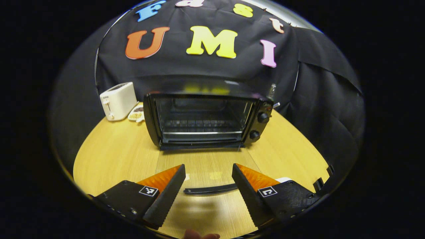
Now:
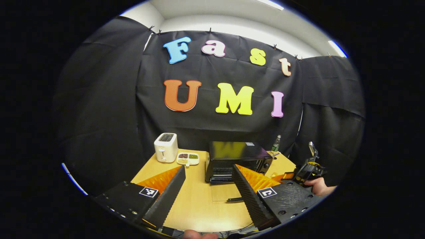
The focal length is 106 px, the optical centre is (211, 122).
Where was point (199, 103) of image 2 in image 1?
[165, 46]
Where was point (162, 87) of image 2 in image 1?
[124, 41]
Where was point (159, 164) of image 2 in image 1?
[109, 125]
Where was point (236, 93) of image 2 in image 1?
[214, 35]
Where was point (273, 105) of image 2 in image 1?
[263, 52]
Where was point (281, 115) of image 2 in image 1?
[273, 64]
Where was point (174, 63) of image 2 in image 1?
[142, 20]
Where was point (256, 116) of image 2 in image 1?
[242, 60]
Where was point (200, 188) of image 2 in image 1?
[146, 157]
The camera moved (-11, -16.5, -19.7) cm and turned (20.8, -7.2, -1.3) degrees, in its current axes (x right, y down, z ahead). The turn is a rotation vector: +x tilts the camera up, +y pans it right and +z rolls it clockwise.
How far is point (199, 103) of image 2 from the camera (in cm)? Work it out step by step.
Same point in image 1: (165, 46)
Lens distortion: too large to triangulate
Estimated depth ≈ 83.1 cm
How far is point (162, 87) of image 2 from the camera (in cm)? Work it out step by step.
Same point in image 1: (124, 41)
Lens distortion: too large to triangulate
Estimated depth ≈ 76.8 cm
